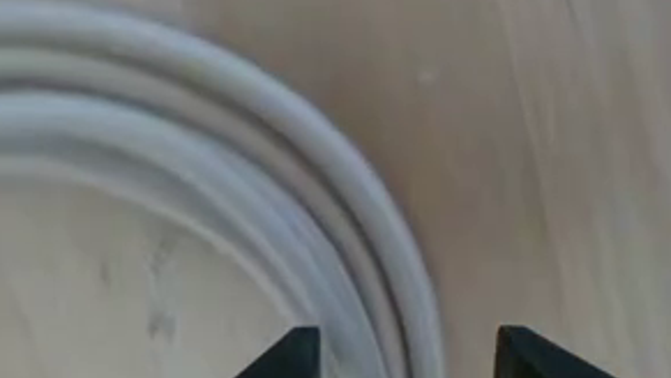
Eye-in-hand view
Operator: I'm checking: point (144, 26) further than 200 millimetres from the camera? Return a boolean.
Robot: false
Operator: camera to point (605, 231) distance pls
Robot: approx. 128 millimetres
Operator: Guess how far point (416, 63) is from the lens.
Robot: approx. 121 millimetres
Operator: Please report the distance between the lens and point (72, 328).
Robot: approx. 134 millimetres
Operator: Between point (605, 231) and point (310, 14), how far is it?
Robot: approx. 62 millimetres
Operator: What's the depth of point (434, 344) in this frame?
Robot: approx. 129 millimetres
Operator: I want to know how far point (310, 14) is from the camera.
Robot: approx. 119 millimetres
